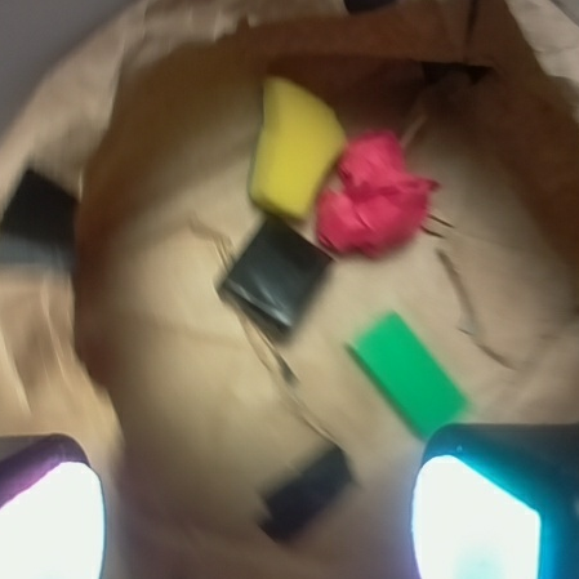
In this photo, which way should my eyes move to go from the green block seen at column 393, row 359 to the yellow sponge, right or left? Answer: left
Which would be the incorrect pick if the instruction was 'take the one on the left in this view', the yellow sponge or the green block seen at column 393, row 359? Answer: the green block
